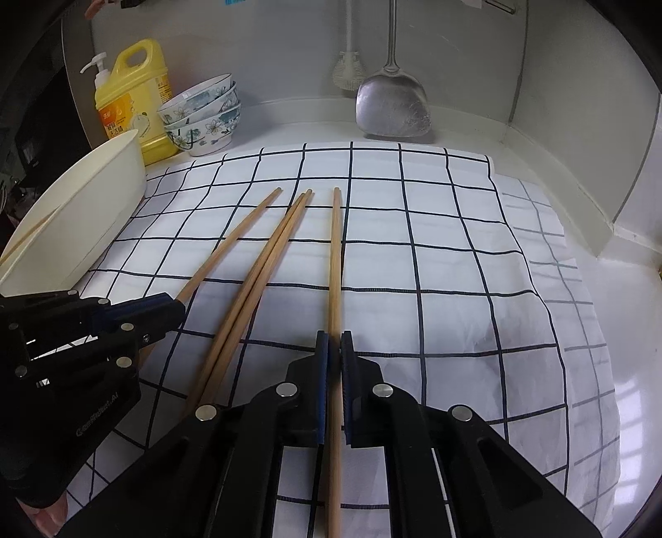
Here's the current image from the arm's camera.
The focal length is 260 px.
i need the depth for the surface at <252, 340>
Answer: around 13.1 cm
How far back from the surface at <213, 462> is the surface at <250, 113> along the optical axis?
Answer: around 27.1 cm
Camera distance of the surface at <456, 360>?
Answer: around 11.8 cm
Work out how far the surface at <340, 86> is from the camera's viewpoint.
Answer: around 28.6 cm
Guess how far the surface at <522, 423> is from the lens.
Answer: around 9.0 cm
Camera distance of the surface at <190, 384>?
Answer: around 11.5 cm
